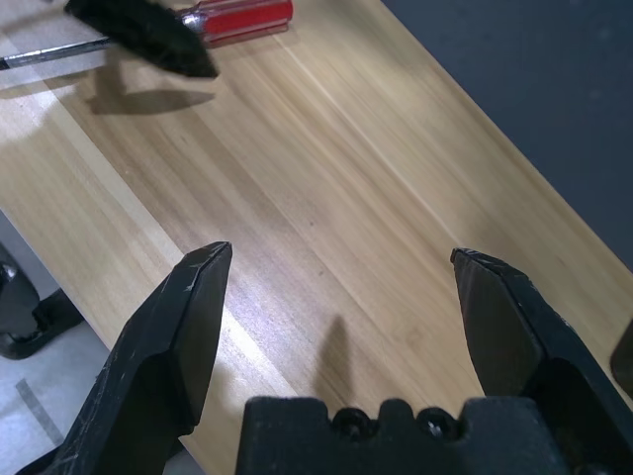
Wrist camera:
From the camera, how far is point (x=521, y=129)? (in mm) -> 276 millimeters
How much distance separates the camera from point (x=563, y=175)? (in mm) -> 272 millimeters
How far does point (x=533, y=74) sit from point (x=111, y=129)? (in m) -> 0.263 meters
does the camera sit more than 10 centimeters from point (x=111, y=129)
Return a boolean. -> true
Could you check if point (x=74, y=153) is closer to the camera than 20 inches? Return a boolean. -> true
